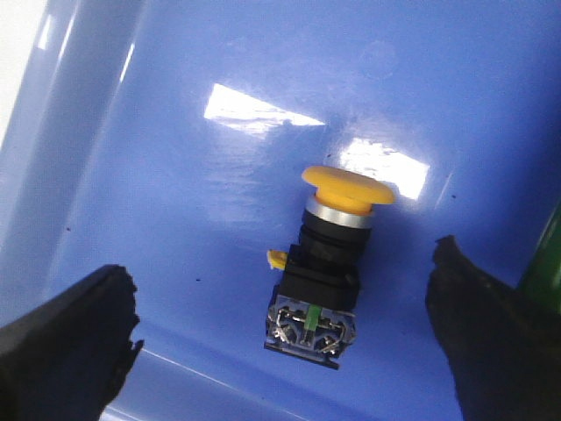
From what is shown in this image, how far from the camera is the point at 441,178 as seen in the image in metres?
0.20

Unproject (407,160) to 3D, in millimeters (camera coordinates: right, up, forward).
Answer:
(57, 14, 197)

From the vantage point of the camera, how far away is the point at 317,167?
0.19 meters

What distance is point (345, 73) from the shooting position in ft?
0.64

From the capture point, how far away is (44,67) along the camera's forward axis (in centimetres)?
18.1

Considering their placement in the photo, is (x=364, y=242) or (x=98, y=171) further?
(x=98, y=171)

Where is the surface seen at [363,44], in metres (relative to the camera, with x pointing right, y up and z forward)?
(0.037, 0.066, 0.194)

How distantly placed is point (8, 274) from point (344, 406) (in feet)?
0.55

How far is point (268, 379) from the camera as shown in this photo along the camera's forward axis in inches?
8.38

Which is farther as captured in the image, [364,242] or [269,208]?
[269,208]

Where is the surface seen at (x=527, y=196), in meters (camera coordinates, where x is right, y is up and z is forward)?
(0.109, -0.003, 0.192)

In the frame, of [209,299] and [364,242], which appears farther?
[209,299]

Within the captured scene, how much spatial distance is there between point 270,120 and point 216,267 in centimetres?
7.6

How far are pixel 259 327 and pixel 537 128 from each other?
156 mm

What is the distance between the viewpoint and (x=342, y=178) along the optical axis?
173 mm

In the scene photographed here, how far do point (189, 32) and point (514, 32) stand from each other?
0.471 ft

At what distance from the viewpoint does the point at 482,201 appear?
19.5 centimetres

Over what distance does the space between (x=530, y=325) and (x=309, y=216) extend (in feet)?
0.36

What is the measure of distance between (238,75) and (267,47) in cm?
1.8

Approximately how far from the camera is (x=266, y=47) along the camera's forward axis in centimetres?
19.8

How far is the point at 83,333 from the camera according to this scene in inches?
3.11
